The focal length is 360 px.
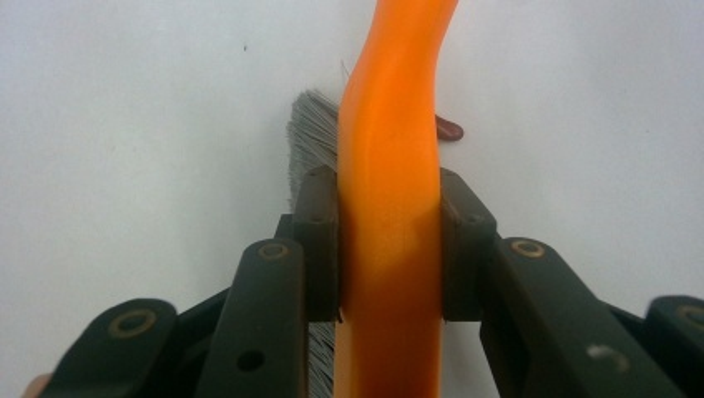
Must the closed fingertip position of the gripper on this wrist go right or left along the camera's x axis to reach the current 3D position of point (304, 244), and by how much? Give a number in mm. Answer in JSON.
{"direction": "left", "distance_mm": 19}

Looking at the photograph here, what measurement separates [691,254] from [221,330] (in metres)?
0.156

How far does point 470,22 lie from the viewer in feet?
0.440

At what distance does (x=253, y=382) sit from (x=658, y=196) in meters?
0.148

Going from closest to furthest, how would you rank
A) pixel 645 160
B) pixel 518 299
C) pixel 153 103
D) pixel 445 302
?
pixel 518 299 < pixel 445 302 < pixel 645 160 < pixel 153 103

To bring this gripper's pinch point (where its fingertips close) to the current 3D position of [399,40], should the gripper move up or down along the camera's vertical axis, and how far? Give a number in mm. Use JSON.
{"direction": "up", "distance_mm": 36}

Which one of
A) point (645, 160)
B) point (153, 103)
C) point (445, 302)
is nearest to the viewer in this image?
point (445, 302)

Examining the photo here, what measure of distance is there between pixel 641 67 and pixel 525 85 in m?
0.040

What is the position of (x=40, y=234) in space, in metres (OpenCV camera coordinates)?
(-0.136, 0.016, 0.157)

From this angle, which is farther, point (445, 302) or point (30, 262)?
point (30, 262)

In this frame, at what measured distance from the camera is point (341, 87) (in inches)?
5.49

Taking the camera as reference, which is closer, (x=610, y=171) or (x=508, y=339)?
(x=508, y=339)

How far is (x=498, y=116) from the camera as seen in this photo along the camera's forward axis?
0.437 feet

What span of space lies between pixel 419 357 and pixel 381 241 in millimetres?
28

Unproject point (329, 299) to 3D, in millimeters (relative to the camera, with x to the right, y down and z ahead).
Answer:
(-5, 22, 77)

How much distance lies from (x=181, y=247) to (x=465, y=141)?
12.1 centimetres

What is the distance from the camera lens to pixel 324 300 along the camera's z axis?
7.7cm

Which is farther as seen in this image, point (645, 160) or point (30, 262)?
point (30, 262)

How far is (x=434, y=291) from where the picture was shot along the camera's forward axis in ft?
0.265

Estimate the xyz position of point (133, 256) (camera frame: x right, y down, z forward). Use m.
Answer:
(-0.092, 0.024, 0.152)

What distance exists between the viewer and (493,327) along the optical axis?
0.070 metres

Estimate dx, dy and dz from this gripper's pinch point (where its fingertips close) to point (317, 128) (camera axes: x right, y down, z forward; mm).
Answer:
(-21, -32, 17)

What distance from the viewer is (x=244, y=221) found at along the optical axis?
0.145 meters

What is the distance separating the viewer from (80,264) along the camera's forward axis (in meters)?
0.155

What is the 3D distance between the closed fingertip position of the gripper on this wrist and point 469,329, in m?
0.057

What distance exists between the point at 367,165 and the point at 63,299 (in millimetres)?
159

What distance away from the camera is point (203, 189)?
14.8 centimetres
